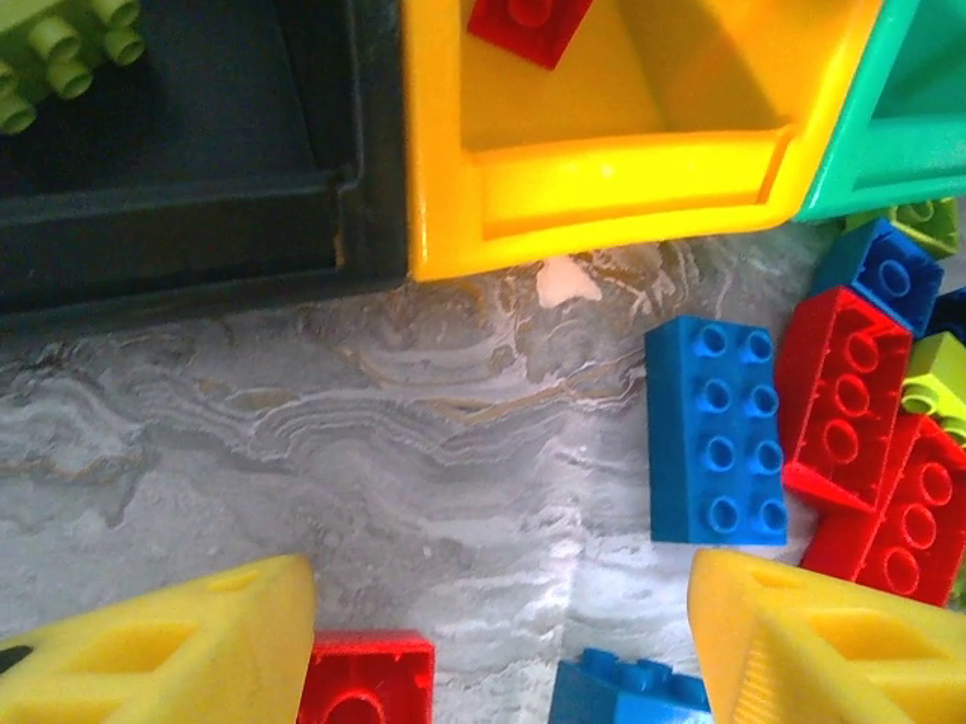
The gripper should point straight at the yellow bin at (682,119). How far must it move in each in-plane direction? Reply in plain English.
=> For the TCP to aim directly at the yellow bin at (682,119), the required in-plane correction is 6.2 cm right and 6.0 cm up.
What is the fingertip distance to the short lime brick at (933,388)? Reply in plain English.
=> Distance from the claw tips to the short lime brick at (933,388) is estimated at 16.5 cm.
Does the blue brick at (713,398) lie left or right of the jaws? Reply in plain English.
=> Relative to my fingers, the blue brick at (713,398) is on my right.
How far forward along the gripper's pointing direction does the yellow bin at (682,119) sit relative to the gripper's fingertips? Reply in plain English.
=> In the pointing direction, the distance still to close between the jaws and the yellow bin at (682,119) is 14.8 cm.
